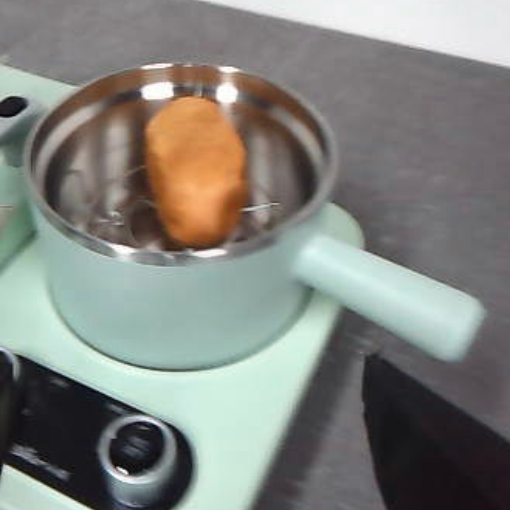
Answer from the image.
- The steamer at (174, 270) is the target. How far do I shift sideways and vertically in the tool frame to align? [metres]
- 0.01 metres left, 0.06 metres down
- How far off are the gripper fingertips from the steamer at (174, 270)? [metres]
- about 0.18 metres
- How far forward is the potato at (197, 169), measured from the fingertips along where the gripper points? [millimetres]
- about 227 millimetres
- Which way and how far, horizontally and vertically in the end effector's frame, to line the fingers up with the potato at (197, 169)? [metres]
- 0.01 metres right, 0.03 metres down
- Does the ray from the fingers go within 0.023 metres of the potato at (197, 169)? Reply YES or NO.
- NO
